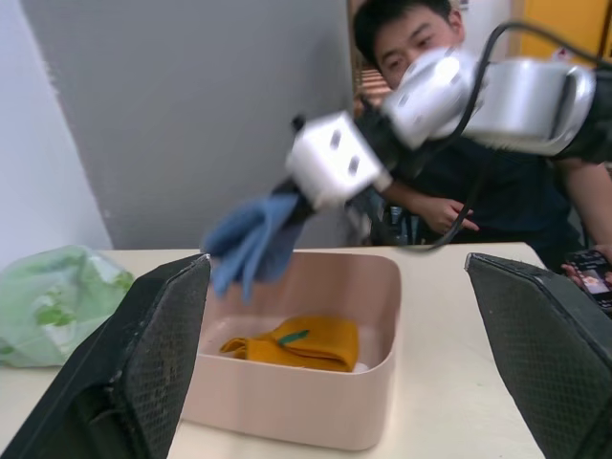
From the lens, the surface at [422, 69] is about 27.1 centimetres away.
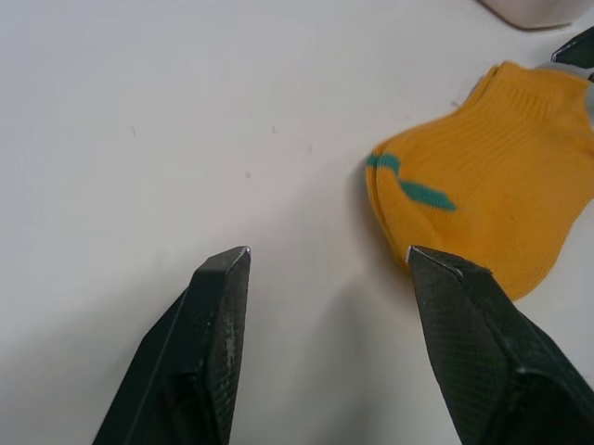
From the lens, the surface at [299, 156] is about 15.4 centimetres away.
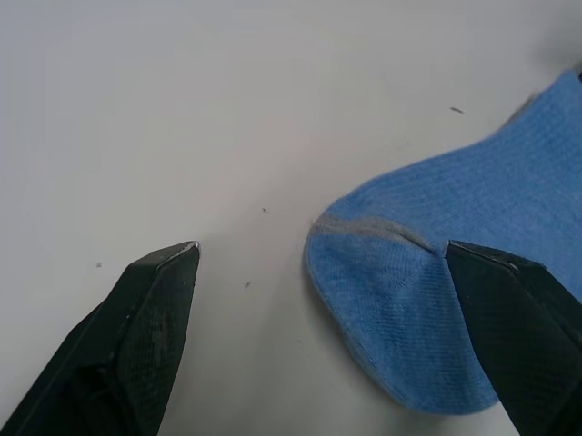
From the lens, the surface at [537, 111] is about 16.7 centimetres away.
